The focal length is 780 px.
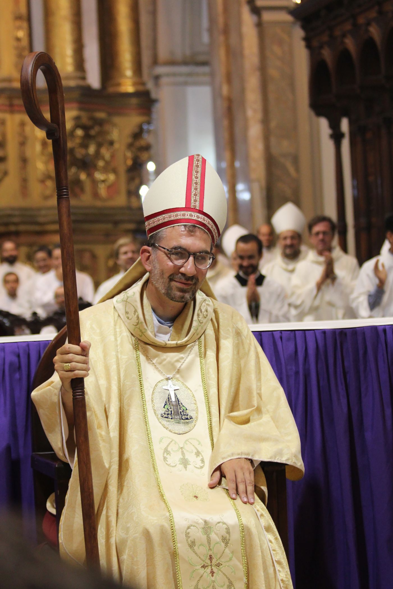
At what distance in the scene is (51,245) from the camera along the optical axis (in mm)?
10688

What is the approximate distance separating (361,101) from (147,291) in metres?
6.58

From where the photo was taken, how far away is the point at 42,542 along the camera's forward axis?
8.83 ft

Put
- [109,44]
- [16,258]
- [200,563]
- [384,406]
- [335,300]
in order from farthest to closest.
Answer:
[109,44] → [16,258] → [335,300] → [384,406] → [200,563]

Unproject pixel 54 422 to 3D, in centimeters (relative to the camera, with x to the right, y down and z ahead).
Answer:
(-45, 41, 246)

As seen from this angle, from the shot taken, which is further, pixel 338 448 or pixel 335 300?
pixel 335 300

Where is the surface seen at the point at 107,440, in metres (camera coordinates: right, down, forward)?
(-0.29, 0.47, 2.51)

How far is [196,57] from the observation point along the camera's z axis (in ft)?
51.9

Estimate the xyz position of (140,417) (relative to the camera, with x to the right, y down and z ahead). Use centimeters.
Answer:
(-19, 42, 266)

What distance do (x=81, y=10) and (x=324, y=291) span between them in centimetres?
648

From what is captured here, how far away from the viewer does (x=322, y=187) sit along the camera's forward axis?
38.4 ft

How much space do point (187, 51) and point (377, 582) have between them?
14.0 meters

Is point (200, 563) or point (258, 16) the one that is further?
point (258, 16)

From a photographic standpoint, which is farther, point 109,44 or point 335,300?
point 109,44

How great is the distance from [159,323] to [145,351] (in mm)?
125

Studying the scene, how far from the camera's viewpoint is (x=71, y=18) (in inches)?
440

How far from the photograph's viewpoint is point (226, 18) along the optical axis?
39.0 feet

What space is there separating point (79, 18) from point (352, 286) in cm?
627

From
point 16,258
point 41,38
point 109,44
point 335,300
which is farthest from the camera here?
point 41,38

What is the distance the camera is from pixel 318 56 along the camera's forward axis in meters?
8.81

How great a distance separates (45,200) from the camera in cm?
1121

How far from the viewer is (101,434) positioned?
251 centimetres

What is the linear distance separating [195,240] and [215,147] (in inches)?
393
